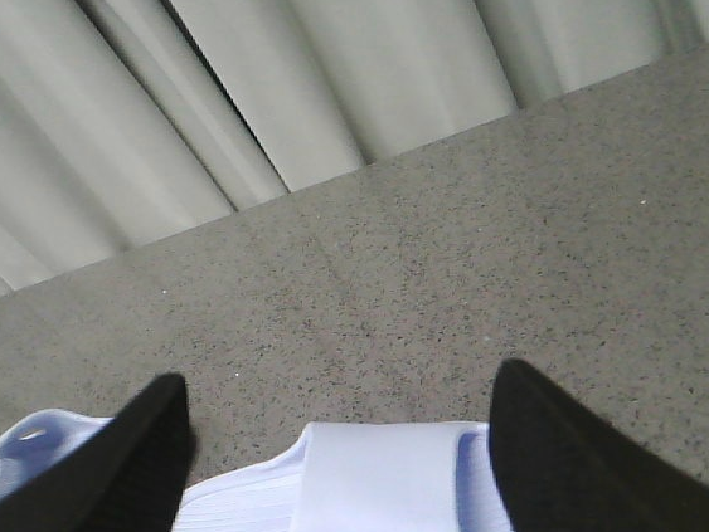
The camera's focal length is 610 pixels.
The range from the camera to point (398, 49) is 603 millimeters.
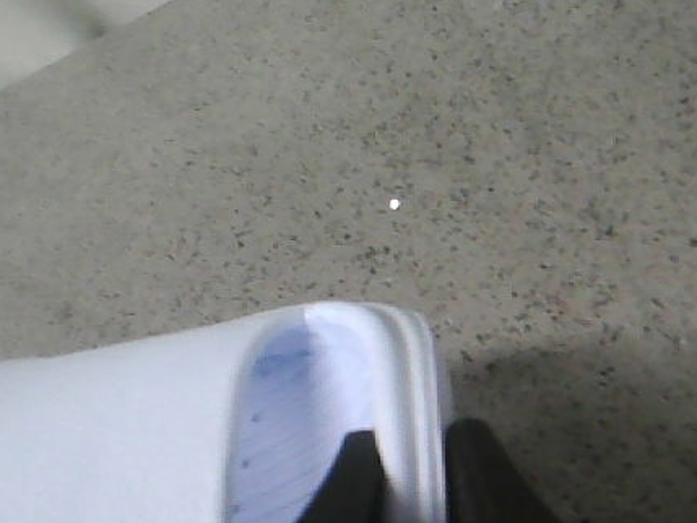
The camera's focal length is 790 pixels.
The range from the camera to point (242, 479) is 139 millimeters.
